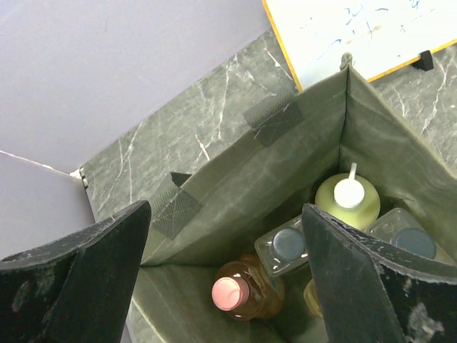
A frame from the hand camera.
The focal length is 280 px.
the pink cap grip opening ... 38 millimetres
